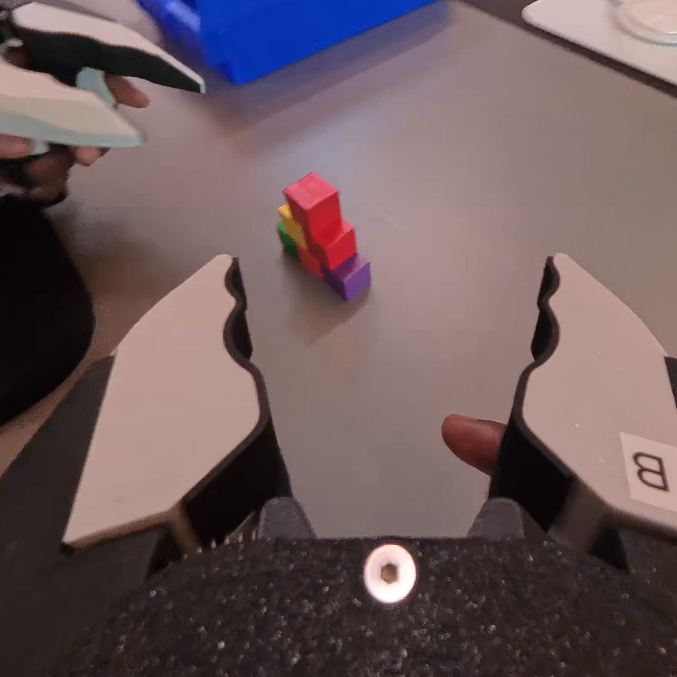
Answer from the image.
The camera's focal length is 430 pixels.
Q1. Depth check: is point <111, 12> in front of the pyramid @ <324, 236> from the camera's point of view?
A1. No.

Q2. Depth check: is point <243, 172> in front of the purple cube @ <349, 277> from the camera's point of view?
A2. No.

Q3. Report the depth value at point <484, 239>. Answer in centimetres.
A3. Its depth is about 25.5 centimetres.

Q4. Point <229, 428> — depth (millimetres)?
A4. Approximately 77 millimetres.

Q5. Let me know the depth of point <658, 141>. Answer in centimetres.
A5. 27.3 centimetres, roughly.

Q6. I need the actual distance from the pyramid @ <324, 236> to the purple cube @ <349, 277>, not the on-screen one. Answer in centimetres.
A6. About 2.7 centimetres, straight-line.

